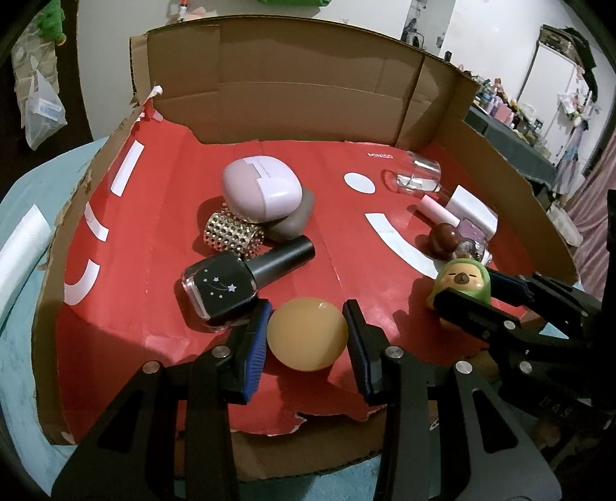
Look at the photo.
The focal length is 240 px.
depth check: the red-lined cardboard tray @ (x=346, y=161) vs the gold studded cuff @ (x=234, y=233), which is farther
The red-lined cardboard tray is more distant.
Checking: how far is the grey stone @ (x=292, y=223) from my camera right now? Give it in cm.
It's about 14.6 centimetres away.
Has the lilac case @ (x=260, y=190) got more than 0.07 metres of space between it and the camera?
Yes.
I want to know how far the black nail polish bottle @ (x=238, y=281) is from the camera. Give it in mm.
That's 114 millimetres.
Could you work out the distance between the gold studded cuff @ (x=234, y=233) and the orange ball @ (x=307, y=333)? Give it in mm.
I'd say 67 millimetres.
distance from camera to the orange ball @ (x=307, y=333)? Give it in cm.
Roughly 10.1 centimetres from the viewpoint.
